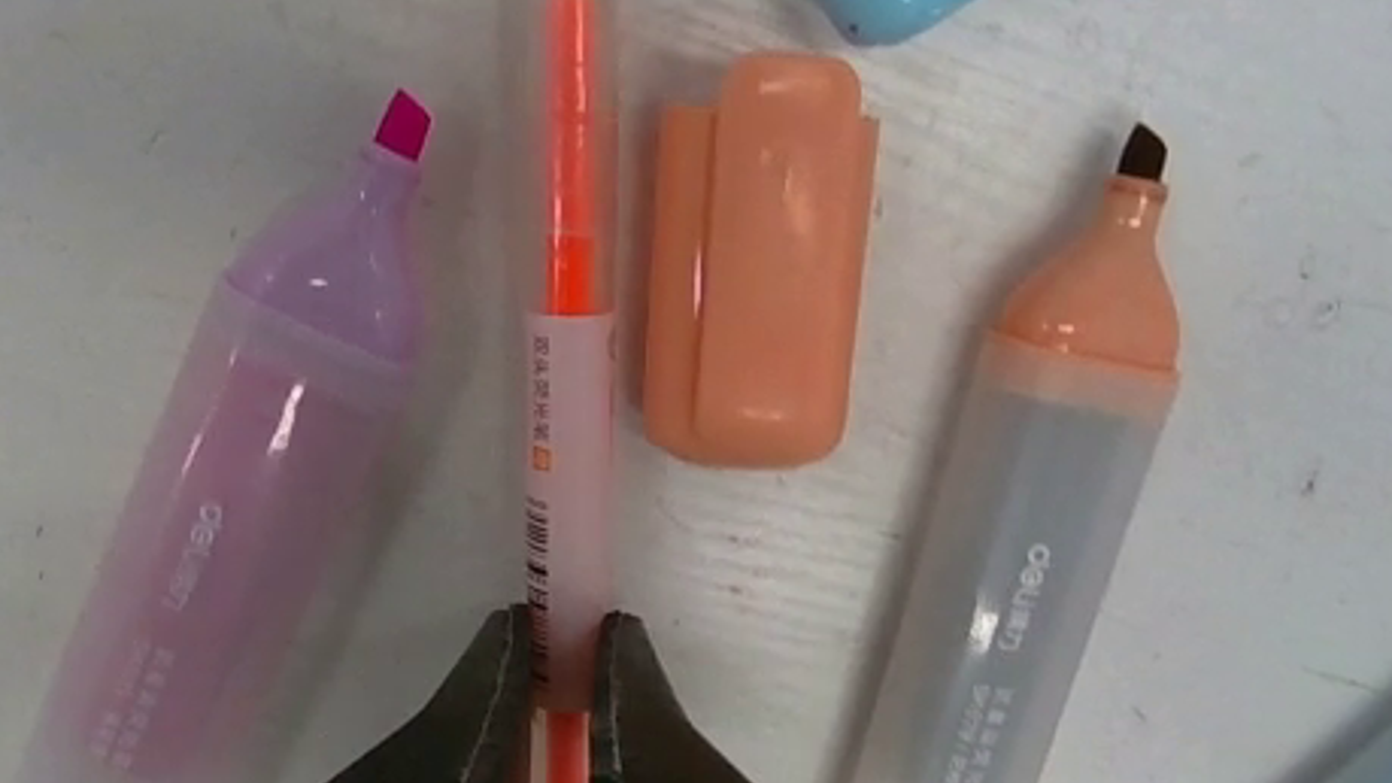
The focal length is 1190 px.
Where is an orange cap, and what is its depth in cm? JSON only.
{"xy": [762, 192], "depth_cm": 12.2}
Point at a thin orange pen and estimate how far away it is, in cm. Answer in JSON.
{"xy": [568, 477], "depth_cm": 13.5}
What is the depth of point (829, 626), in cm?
15.7
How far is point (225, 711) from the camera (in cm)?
14.5
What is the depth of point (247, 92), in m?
0.130
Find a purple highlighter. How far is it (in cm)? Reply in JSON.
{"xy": [286, 405], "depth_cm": 13.2}
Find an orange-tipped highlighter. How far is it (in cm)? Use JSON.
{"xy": [1053, 447], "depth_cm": 13.8}
